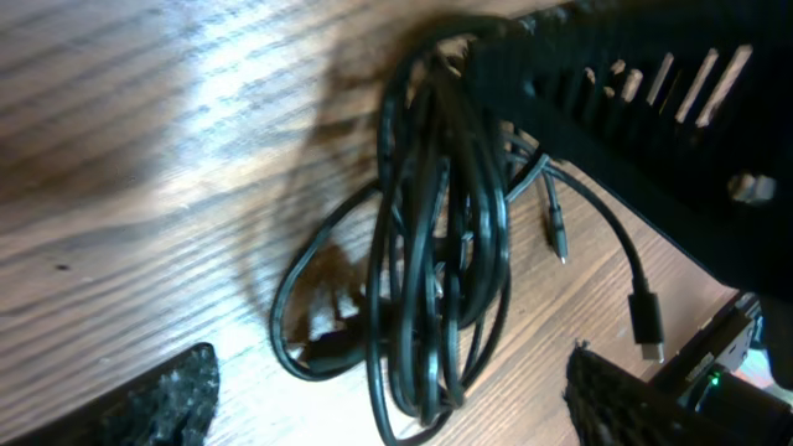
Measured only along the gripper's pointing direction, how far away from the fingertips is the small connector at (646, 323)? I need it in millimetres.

52 millimetres along the approach axis.

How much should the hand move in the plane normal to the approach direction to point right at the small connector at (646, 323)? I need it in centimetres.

In the tool frame, pointing the fingers straight at the small connector at (646, 323) calls for a shift of 9.7 centimetres to the right and 3.1 centimetres down.

